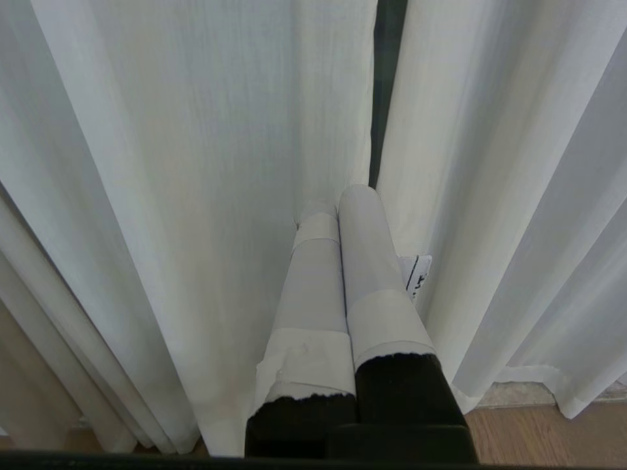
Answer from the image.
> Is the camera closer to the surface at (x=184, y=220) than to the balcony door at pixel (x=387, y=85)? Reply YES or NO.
NO
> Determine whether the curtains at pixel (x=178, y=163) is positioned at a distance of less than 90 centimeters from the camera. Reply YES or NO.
YES
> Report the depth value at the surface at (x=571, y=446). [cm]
83.4 centimeters
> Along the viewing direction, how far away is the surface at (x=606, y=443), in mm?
836 millimeters
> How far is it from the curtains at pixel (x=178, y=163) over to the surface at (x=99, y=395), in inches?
20.3 inches
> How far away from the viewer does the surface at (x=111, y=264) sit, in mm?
537 millimeters
